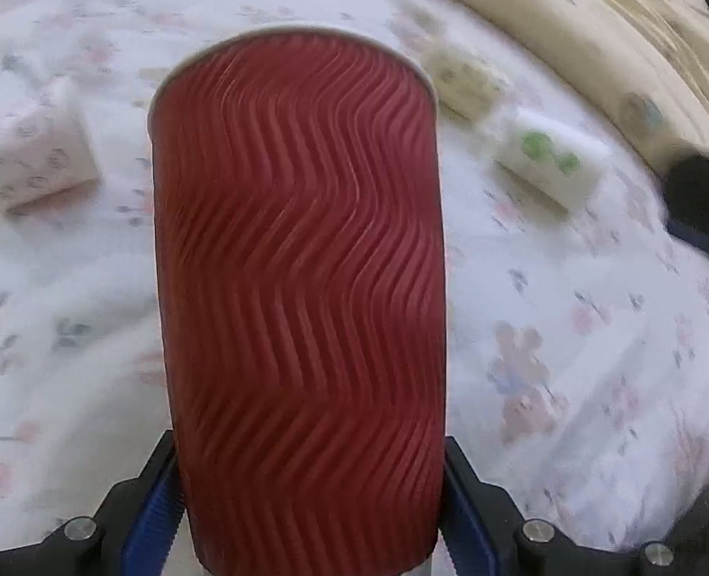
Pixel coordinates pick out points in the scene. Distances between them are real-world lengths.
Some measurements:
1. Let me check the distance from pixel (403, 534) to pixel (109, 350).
7.0 inches
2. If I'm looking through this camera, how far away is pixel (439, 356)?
3.7 inches
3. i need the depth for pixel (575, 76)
16.4 inches
